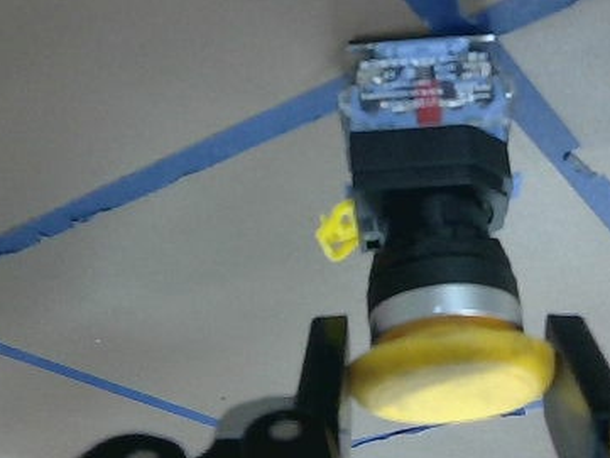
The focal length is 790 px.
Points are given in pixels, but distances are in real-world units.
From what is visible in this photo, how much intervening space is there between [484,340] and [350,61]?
0.076m

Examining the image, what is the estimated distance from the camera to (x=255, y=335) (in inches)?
12.53

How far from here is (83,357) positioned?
342 millimetres

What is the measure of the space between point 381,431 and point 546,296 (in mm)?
171

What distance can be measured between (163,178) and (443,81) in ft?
0.312

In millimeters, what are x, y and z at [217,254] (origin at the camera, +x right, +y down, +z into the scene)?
(-28, 8, 262)

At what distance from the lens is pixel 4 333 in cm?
32.2

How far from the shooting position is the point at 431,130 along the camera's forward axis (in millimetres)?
154

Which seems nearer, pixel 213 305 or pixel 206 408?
pixel 213 305

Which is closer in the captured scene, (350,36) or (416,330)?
(416,330)

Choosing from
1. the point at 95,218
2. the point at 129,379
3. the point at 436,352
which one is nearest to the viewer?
the point at 436,352

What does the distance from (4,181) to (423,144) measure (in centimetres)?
13.1

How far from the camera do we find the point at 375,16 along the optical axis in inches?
6.57

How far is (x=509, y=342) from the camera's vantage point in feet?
0.437

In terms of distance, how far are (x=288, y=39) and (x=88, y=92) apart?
0.172 ft

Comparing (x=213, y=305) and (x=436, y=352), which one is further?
(x=213, y=305)

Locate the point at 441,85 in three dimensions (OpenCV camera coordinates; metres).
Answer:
(0.028, -0.029, 0.159)

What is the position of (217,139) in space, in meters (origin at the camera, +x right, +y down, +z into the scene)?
(-0.023, -0.023, 0.208)

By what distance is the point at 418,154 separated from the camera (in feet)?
0.499

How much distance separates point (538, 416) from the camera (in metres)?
0.399

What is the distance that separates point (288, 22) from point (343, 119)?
26 millimetres

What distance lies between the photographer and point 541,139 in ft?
0.659

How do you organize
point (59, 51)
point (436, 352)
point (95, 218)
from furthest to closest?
1. point (95, 218)
2. point (59, 51)
3. point (436, 352)
